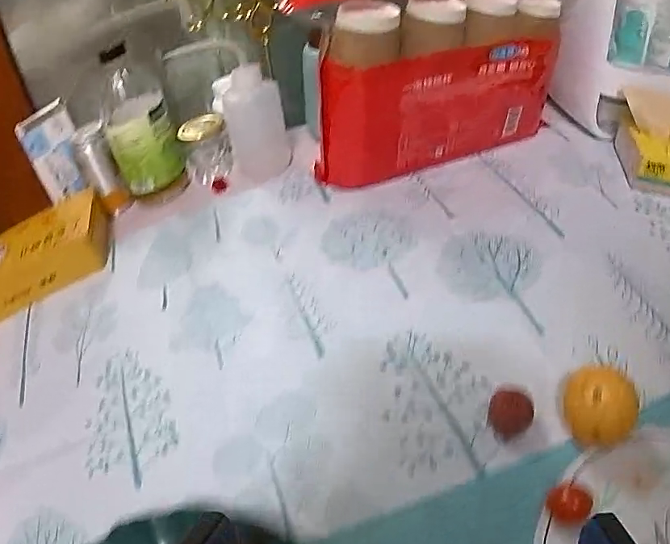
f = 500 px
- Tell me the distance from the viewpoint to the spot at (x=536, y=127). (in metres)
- 0.564 m
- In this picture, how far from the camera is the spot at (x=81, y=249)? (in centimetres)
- 46.9 cm
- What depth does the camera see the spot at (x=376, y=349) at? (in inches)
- 14.4 in
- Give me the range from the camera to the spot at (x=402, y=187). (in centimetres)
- 51.1 cm
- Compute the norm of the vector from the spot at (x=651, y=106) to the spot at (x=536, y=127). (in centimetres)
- 14.8 cm
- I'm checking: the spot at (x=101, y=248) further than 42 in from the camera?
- Nope
